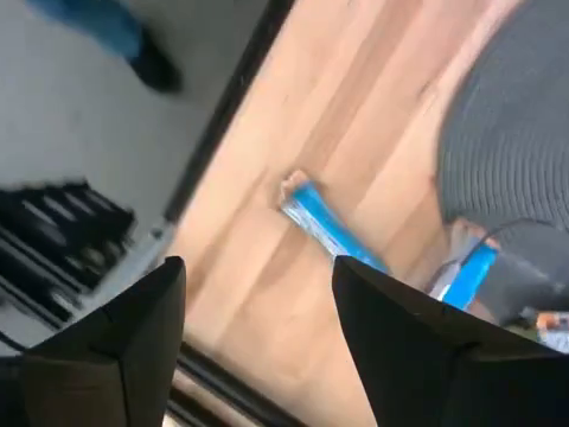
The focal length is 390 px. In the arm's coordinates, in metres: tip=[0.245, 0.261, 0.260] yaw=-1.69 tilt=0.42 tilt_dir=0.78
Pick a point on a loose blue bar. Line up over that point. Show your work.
Loose blue bar: pixel (328, 231)
Spot straight below the gripper: (337, 201)
Error right in the image ~ -0.005 m
Error up in the image ~ -0.026 m
Image right, in the arm's axes = (cos(yaw), sin(yaw)) = (cos(-1.69), sin(-1.69)) = (-0.119, -0.993)
Image up, in the arm's axes = (-sin(yaw), cos(yaw)) = (0.993, -0.119)
Move = error right * image right + error up * image up = -0.005 * (-0.119, -0.993) + (-0.026) * (0.993, -0.119) = (-0.025, 0.008) m
Target = tip + move = (0.245, 0.261) + (-0.025, 0.008) = (0.220, 0.269) m
Distance to move = sqrt((-0.025)**2 + 0.008**2) = 0.026 m
Already lined up (within 0.02 m)? 0.026 >= 0.02, so no
